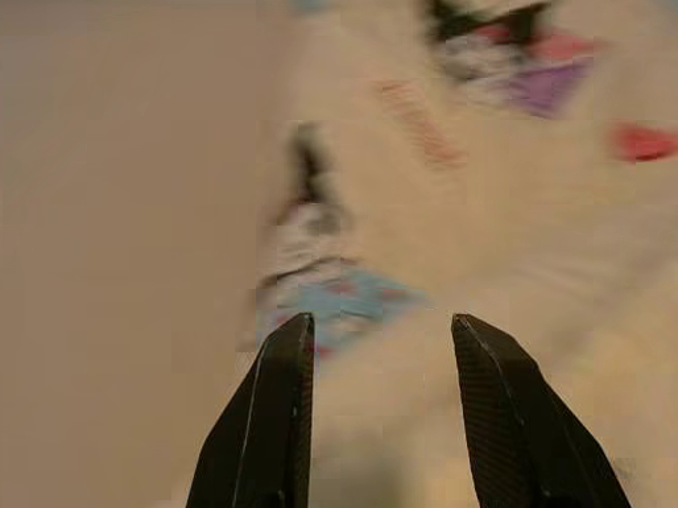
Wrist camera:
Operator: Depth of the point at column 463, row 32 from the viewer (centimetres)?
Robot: 72.9 centimetres.
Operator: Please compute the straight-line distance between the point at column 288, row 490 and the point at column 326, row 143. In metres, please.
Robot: 0.494 metres.
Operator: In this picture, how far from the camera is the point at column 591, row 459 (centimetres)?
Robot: 7.3 centimetres.
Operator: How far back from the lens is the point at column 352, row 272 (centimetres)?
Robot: 45.6 centimetres.
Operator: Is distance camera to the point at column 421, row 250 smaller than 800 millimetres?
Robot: Yes.
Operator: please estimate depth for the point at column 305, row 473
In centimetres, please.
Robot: 8.4 centimetres.
